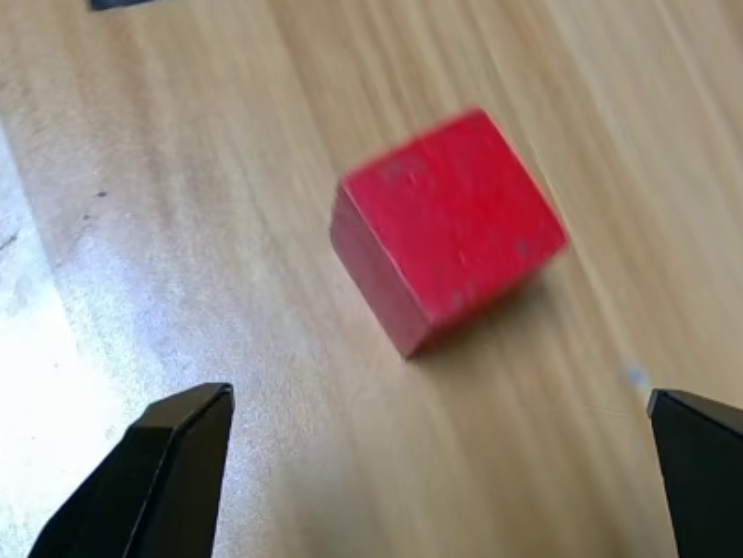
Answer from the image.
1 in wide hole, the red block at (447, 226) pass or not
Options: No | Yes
No
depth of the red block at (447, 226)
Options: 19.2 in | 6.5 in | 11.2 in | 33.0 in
6.5 in
